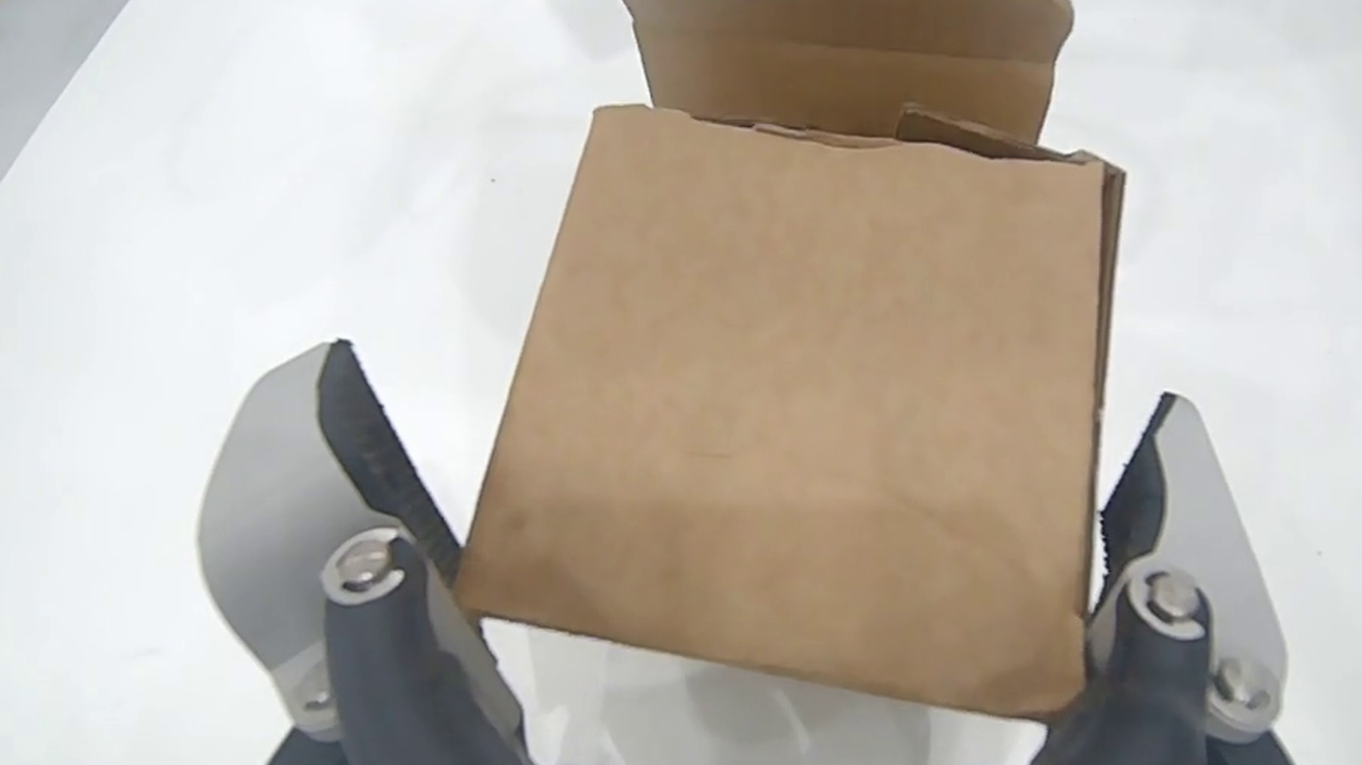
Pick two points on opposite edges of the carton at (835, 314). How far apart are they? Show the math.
Physical size ≈ 8.3 cm
Opposite edges: (551, 258), (1102, 367)
Size in pixels = √((1102 - 551)² + (367 - 258)²) = 562 px
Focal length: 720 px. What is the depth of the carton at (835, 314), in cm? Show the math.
Depth = focal length · physical size / size in pixels = 720 · 8.3 / 562 = 10.6 cm
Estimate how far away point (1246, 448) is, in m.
0.18
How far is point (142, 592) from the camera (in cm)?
16.9
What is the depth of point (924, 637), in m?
0.09
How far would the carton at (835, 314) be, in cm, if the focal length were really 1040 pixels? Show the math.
Depth = focal length · physical size / size in pixels = 1040 · 8.3 / 562 = 15.4 cm
